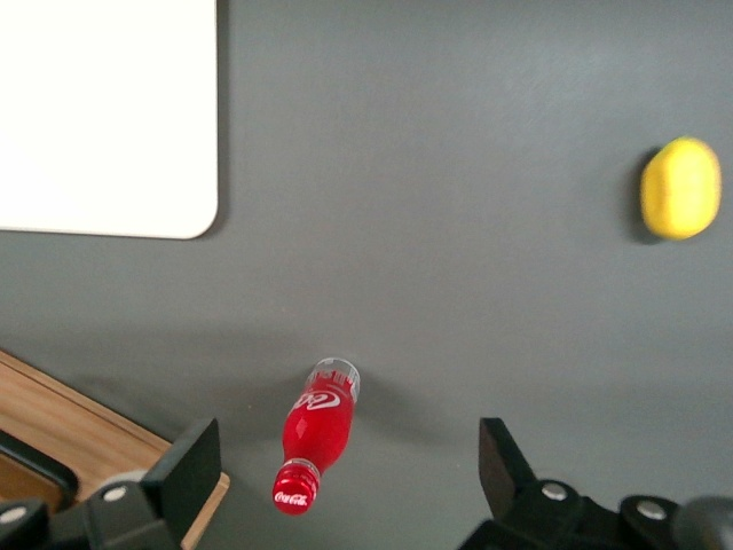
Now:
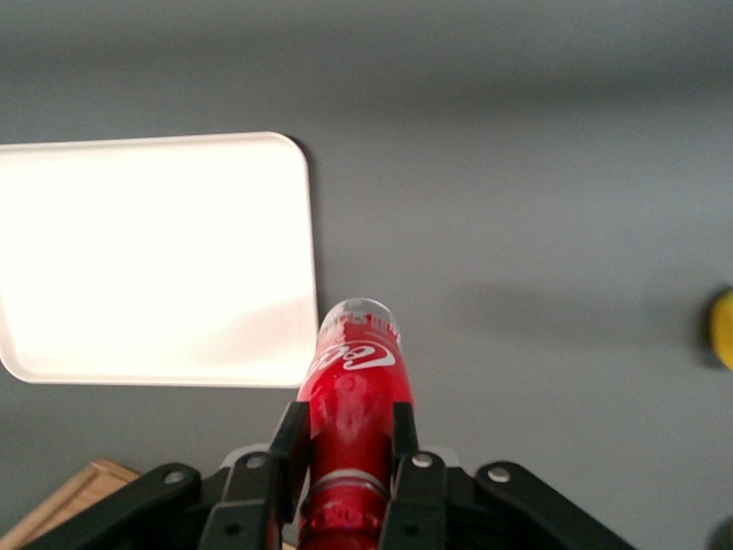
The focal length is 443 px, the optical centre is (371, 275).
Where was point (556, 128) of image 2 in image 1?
out of view
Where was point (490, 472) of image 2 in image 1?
on the gripper
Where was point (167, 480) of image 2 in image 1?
on the gripper
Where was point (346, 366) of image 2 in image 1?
moved
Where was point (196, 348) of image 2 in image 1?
[75, 186]
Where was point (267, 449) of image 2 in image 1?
on the gripper
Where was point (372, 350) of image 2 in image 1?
moved
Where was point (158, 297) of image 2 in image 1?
[35, 122]
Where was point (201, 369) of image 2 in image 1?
[78, 212]
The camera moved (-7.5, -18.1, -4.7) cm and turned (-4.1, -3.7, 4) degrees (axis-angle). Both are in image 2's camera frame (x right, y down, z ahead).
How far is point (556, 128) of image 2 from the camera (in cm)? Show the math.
Match in image 1: out of view, so can't triangulate
Estimated depth ~ 40.8 cm
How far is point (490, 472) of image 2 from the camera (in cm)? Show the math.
Match in image 1: it moves with the camera, so can't triangulate
Estimated depth ~ 10.1 cm
